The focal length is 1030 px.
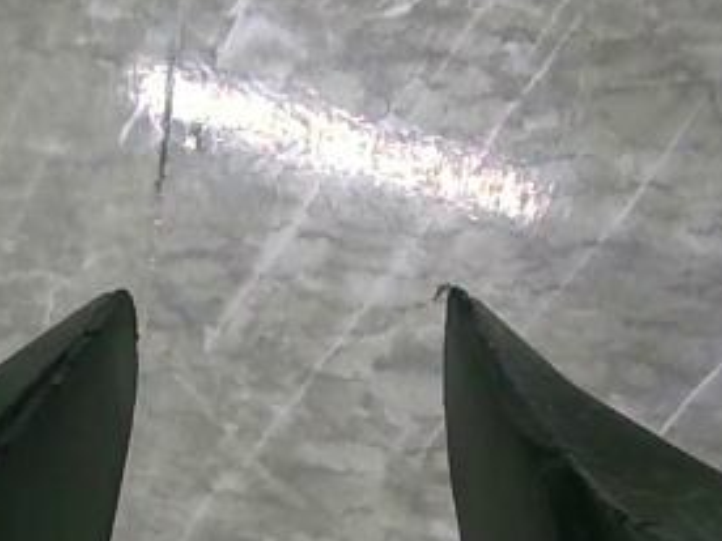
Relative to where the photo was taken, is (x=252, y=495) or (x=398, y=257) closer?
(x=398, y=257)

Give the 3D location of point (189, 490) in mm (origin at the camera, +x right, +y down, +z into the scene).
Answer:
(-52, 66, 314)

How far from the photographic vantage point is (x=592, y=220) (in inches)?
9.44

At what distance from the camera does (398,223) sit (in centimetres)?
25.9

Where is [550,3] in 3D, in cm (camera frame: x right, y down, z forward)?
(4.2, -6.0, 22.7)

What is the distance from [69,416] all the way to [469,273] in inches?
6.17

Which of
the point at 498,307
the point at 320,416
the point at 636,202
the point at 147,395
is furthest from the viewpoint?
the point at 147,395

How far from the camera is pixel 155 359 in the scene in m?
0.303

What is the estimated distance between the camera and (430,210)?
10.02 inches

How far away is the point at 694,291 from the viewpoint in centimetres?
23.6

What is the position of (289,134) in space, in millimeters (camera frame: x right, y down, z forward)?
(-19, -35, 263)

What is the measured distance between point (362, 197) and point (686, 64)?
0.084 meters

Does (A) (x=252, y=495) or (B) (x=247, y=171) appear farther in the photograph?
(A) (x=252, y=495)

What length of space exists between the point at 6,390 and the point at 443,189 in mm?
160

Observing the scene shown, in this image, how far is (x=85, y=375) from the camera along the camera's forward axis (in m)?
0.118

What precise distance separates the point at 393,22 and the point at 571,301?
79 mm

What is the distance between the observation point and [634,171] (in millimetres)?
232

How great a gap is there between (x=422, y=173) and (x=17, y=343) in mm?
150

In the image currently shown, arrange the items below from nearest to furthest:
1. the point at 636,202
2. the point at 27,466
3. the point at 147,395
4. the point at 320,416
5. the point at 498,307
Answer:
the point at 27,466, the point at 636,202, the point at 498,307, the point at 320,416, the point at 147,395

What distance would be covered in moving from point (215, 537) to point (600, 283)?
0.478 feet

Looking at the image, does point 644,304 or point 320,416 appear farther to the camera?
point 320,416

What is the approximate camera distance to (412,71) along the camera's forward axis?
24.5cm

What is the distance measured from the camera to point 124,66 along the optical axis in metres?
0.275
